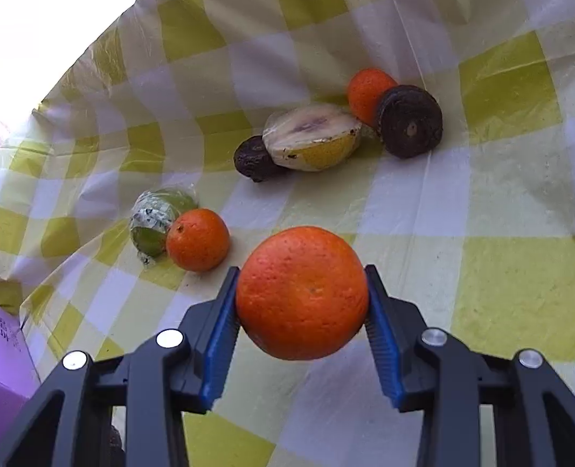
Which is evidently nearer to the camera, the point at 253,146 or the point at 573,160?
the point at 573,160

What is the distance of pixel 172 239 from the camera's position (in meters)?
0.199

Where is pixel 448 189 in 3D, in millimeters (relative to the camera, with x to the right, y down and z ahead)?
(83, -21, 157)

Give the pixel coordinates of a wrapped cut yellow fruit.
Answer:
[313,137]

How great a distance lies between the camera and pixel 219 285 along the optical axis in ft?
0.657

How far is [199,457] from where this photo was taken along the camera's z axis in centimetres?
13.4

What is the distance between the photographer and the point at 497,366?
70mm

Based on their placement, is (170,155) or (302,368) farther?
(170,155)

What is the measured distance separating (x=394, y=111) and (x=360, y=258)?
8.1 centimetres

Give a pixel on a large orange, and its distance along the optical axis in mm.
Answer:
(303, 292), 93 mm

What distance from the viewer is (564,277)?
10.0cm

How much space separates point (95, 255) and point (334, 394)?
0.301 m

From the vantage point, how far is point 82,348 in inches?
9.25

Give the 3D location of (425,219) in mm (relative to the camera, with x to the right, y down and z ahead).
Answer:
(68, -6, 155)

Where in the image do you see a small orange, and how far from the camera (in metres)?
(367, 90), 0.178 metres

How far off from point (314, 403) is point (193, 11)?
0.888ft

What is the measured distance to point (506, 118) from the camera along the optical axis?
0.141 metres

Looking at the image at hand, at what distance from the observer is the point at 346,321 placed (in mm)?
94

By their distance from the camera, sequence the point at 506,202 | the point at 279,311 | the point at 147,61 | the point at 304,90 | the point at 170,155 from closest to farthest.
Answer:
the point at 279,311 → the point at 506,202 → the point at 304,90 → the point at 147,61 → the point at 170,155

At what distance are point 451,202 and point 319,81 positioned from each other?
129 mm
